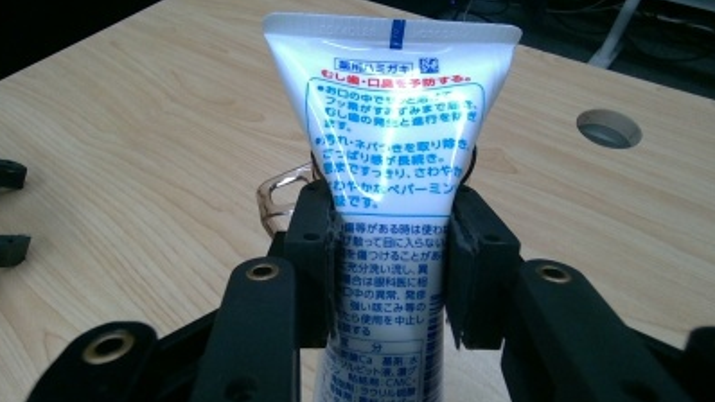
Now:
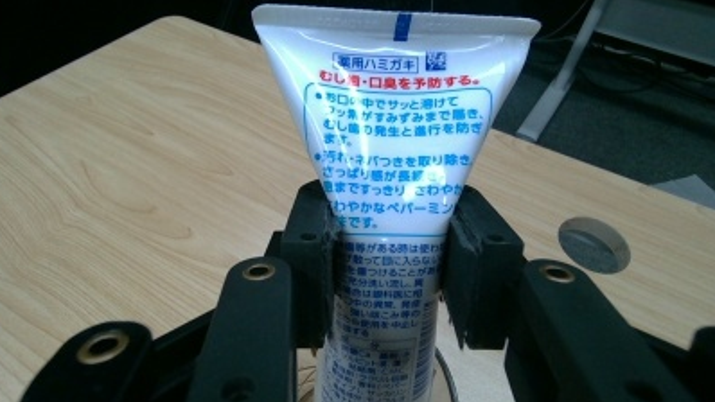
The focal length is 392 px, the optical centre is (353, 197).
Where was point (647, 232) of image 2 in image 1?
[661, 120]
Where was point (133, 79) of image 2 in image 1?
[210, 15]
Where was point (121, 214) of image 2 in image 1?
[209, 106]
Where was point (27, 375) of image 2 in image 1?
[151, 204]
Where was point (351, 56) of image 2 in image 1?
moved
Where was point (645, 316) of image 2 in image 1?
[650, 178]
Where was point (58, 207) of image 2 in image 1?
[160, 102]
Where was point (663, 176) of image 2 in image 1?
hidden
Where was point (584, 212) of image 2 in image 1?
[603, 106]
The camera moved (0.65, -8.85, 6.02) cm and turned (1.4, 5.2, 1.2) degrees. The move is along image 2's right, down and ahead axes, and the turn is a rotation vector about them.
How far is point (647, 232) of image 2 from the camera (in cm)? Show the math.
In image 1: (661, 120)
Lens distortion: small
Corrected for the turn = (661, 120) rotated by (-1.4, -5.2, -1.2) degrees = (605, 129)
Disparity in y = 129 − 232 = -103 px
Pixels from centre = 129 − 197 = -68 px
Depth = (focal length × move down − pixels from centre × move ahead) / disparity = (392 × (-8.85) − (-68) × 6.02) / (-103) = (-3469.2 − (-409.36)) / (-103) = -3059.84 / (-103) = 29.7 cm
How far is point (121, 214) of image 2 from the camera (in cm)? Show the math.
In image 1: (209, 106)
Lens distortion: small
Corrected for the turn = (209, 106) rotated by (-1.4, -5.2, -1.2) degrees = (166, 116)
Disparity in y = 116 − 214 = -98 px
Pixels from centre = 116 − 197 = -81 px
Depth = (focal length × move down − pixels from centre × move ahead) / disparity = (392 × (-8.85) − (-81) × 6.02) / (-98) = (-3469.2 − (-487.62)) / (-98) = -2981.58 / (-98) = 30.4 cm
